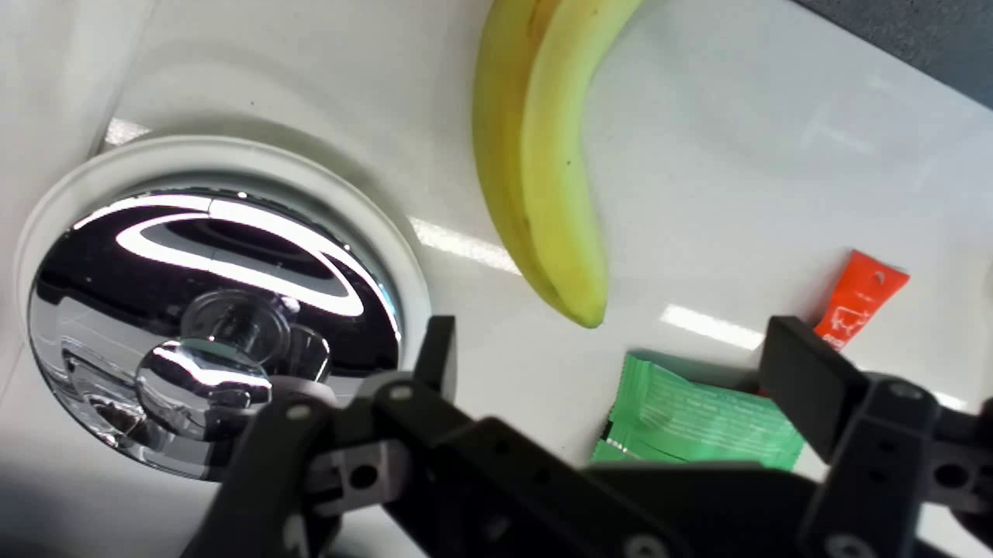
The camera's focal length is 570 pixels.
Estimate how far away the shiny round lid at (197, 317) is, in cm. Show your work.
Actual size ≈ 12.7 cm
Edge pixels: (61, 402), (346, 226)
Apparent size = √((346 − 61)² + (402 − 226)²) = 335 px
Distance = focal length × actual size ÷ apparent size = 570 × 12.7 ÷ 335 = 21.6 cm
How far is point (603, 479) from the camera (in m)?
0.090
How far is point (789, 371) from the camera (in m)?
0.147
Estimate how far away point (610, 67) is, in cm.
20.2
